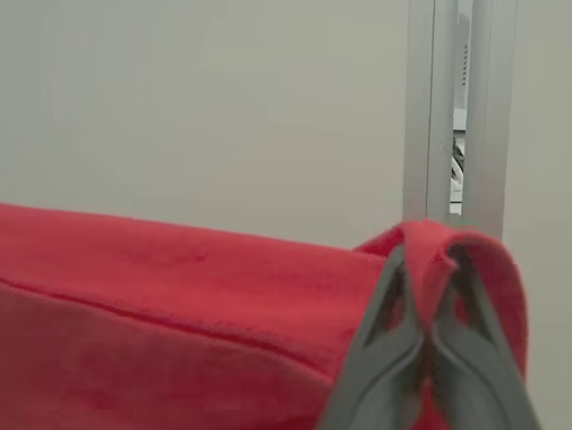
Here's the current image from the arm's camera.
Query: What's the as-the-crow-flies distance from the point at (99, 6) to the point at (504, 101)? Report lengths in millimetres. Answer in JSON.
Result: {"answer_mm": 341}
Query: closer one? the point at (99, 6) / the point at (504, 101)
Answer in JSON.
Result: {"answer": "point at (504, 101)"}
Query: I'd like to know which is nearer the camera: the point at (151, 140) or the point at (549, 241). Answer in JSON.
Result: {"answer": "point at (549, 241)"}
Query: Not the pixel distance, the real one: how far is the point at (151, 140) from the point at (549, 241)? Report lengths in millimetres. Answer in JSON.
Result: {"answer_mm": 332}
